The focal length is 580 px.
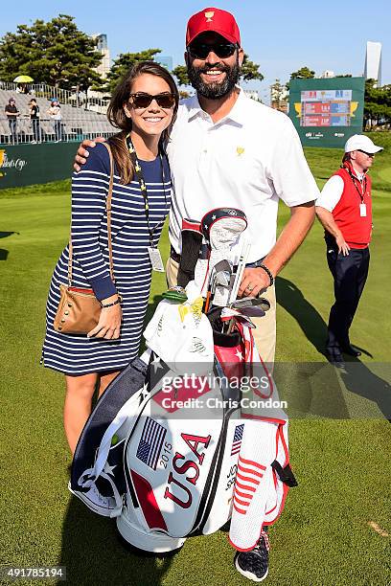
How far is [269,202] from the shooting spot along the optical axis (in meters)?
2.84

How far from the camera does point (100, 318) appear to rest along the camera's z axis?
106 inches

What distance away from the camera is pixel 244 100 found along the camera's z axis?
108 inches

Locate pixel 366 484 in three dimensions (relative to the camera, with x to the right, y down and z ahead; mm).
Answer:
(946, 1062, 3230)

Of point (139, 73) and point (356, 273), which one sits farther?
point (356, 273)

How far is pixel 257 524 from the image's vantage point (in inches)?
93.4

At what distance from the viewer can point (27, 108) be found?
30.8 meters

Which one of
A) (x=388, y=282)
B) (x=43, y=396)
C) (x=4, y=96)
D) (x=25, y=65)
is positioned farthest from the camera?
(x=25, y=65)

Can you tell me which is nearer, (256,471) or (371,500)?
(256,471)

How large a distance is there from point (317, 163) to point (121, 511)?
90.6ft

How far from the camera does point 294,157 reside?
8.92 feet

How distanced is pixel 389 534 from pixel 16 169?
53.1ft

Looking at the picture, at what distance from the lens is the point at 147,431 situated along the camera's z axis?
2.39 meters

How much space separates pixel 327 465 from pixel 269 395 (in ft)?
4.24

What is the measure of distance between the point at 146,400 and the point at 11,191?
15316 millimetres

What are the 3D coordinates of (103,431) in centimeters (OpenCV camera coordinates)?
(-42, 63, 265)

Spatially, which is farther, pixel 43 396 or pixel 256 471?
pixel 43 396

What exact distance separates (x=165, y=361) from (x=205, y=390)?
0.67ft

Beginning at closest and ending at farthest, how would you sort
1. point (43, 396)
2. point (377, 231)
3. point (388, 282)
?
point (43, 396), point (388, 282), point (377, 231)

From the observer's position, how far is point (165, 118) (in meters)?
2.63

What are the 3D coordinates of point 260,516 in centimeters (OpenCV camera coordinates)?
(26, 91, 238)

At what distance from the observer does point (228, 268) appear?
89.7 inches

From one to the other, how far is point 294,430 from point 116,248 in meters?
1.87
